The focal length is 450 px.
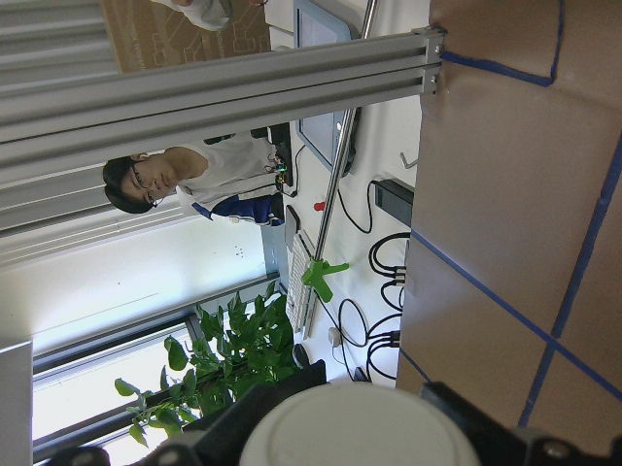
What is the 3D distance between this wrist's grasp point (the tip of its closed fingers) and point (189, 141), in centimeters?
30.7

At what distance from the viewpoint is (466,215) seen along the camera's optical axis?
0.532m

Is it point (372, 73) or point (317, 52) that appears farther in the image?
point (372, 73)

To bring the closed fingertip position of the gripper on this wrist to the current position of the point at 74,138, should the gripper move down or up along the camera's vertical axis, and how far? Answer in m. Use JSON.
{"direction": "up", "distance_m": 0.133}

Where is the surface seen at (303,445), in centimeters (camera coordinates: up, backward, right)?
(-5.9, -12.5, -0.3)

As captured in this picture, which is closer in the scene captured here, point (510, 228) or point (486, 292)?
point (510, 228)

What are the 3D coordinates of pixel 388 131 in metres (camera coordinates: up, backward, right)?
(0.171, -0.759, 0.126)

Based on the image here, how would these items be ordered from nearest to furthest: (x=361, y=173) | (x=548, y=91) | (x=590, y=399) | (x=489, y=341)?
(x=548, y=91), (x=590, y=399), (x=489, y=341), (x=361, y=173)

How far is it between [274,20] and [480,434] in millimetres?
1075

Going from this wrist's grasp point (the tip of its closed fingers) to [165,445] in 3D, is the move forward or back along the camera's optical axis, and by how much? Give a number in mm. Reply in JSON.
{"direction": "back", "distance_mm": 50}

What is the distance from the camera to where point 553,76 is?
1.263 feet

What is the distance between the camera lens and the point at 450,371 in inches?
25.94

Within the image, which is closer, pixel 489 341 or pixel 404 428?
pixel 404 428

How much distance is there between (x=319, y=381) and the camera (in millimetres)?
991

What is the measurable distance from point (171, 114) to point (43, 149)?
0.103 metres

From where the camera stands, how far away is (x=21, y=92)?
0.339 m

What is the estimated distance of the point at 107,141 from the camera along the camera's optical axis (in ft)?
1.219

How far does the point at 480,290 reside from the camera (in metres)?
0.549

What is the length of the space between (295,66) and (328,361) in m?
1.113

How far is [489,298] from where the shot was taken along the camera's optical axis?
0.539m

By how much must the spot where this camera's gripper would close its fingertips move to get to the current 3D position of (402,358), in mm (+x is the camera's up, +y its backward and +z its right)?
(-160, -621, 143)

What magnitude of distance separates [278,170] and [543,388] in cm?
88.3

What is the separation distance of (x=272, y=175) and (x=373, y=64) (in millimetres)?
1145

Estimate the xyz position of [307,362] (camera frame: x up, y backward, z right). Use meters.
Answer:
(-0.452, -1.577, -0.019)

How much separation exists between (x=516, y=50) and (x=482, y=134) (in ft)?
0.294

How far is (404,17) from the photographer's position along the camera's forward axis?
2.108ft

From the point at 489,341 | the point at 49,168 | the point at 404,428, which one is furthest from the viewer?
the point at 489,341
